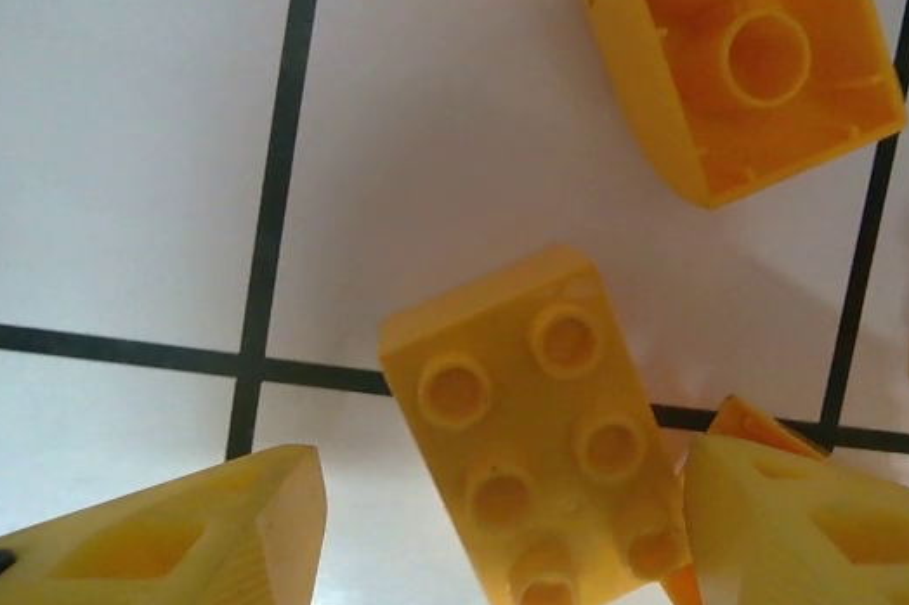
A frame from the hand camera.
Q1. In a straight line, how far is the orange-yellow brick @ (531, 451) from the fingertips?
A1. The fingertips are 0.5 centimeters from the orange-yellow brick @ (531, 451).

